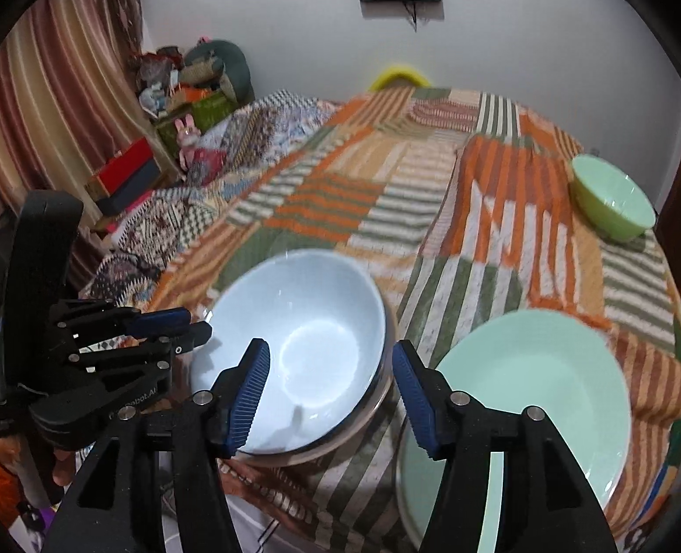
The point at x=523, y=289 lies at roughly 18.0 cm from the camera.
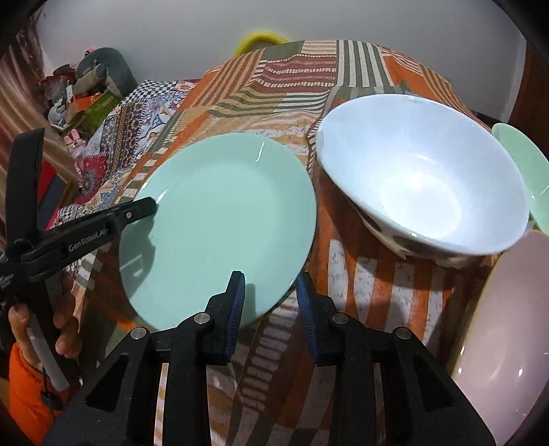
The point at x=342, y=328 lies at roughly 6.8 cm from the camera.
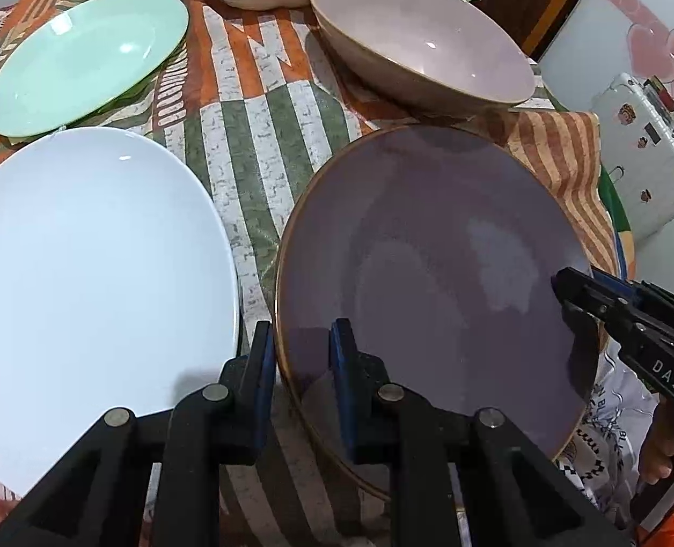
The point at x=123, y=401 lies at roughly 11.0 cm from the camera.
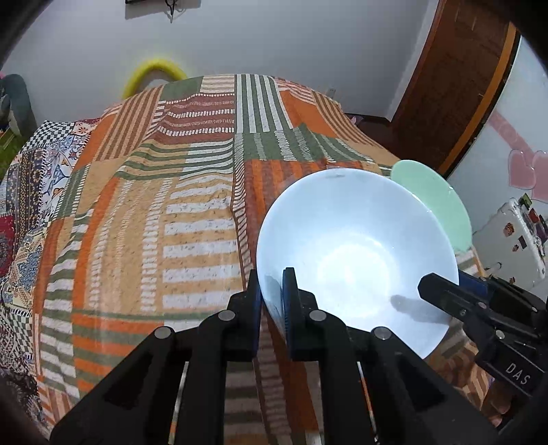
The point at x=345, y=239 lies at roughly 16.9 cm from the camera.
